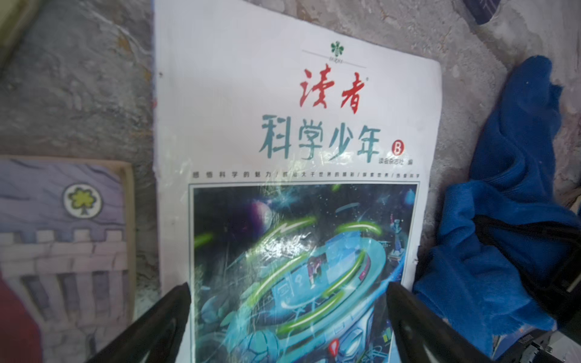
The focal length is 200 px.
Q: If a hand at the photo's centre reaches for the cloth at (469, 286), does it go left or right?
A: Right
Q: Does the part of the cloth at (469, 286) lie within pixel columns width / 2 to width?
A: Yes
